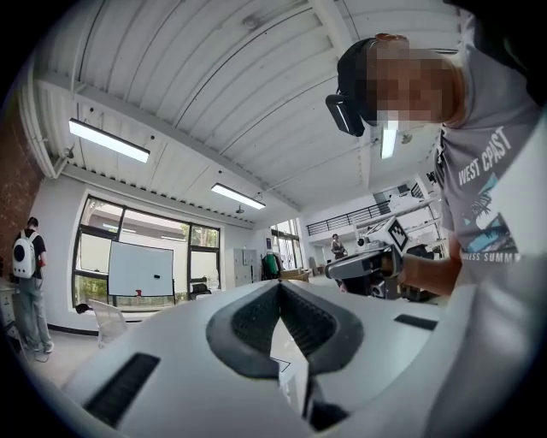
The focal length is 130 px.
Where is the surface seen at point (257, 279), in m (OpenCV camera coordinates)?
(-0.512, 1.840, 3.642)

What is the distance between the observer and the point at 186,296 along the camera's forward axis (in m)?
2.52

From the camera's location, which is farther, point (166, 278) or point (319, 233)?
point (319, 233)

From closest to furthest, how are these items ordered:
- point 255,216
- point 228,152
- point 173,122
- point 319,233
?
point 173,122 < point 228,152 < point 255,216 < point 319,233

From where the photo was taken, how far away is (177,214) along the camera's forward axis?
268.9 cm

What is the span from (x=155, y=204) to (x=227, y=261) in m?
2.28

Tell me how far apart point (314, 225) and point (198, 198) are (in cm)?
532.1

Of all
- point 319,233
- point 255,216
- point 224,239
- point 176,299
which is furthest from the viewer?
point 319,233

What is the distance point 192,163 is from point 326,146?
2.16 m

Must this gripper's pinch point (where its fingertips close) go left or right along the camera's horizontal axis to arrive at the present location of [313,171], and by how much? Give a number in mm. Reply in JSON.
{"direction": "right", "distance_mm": 750}

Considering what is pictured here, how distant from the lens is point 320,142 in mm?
1751

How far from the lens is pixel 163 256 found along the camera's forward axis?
1.96 m

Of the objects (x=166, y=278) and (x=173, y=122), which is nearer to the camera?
(x=173, y=122)

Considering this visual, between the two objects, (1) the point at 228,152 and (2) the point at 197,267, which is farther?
(2) the point at 197,267

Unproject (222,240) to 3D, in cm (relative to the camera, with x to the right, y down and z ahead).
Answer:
(-156.5, 68.2, 368.9)

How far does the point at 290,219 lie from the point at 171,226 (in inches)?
130.15

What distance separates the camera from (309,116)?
1348 mm

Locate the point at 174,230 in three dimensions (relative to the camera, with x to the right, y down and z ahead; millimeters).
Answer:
(-2549, 317, 2804)

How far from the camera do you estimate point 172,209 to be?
2.56 metres

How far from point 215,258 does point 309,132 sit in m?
3.79

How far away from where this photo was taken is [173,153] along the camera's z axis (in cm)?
149.7

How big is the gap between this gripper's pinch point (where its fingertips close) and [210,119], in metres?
1.80

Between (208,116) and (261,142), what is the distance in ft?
2.52

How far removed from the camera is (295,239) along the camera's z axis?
5.91m

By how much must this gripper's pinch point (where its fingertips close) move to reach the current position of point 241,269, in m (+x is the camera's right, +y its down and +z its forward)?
(-0.909, 1.350, 3.184)

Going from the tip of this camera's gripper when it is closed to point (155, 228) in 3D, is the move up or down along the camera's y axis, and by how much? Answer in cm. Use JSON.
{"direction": "down", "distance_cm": 20.2}

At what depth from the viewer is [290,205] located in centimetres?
329.5
